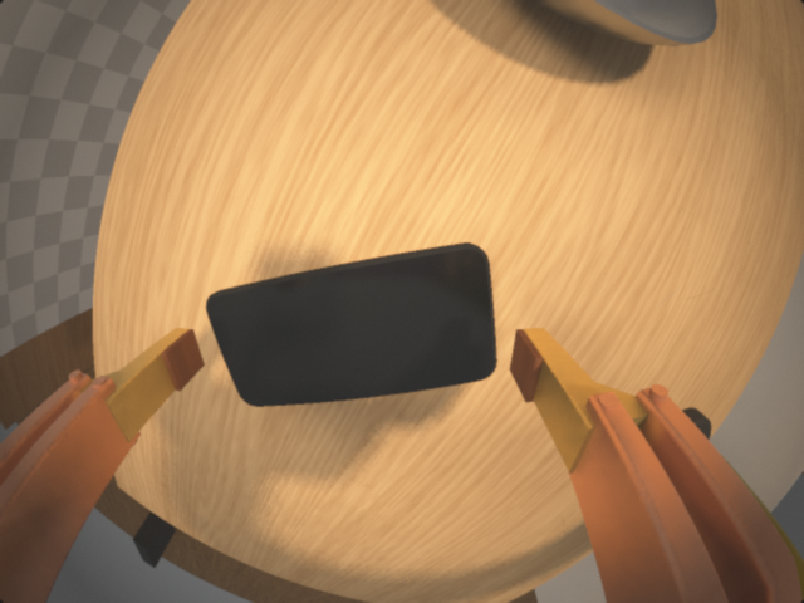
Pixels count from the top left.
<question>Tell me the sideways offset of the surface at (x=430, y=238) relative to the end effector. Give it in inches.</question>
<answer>Right: 1 in.</answer>
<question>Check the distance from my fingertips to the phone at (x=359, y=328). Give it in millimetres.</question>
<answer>49 mm.</answer>
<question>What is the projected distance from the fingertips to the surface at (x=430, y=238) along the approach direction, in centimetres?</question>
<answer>6 cm.</answer>
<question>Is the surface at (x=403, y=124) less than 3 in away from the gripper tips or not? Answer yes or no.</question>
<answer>No.</answer>
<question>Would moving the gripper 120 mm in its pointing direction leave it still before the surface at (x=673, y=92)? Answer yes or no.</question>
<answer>No.</answer>
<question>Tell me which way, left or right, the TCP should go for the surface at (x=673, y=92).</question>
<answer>Right.</answer>
